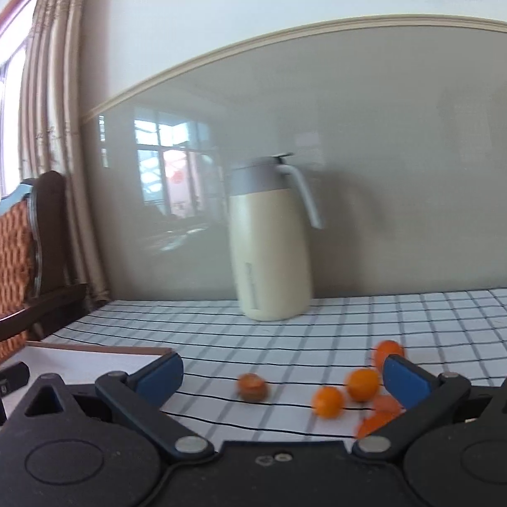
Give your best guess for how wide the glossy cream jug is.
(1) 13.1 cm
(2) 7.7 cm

(1) 13.1 cm

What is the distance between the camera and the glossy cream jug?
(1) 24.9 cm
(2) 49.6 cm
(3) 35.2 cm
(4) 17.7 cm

(2) 49.6 cm

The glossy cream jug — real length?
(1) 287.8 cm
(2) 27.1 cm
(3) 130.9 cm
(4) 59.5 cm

(2) 27.1 cm

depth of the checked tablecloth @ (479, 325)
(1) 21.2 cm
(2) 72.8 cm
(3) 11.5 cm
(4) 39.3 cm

(4) 39.3 cm

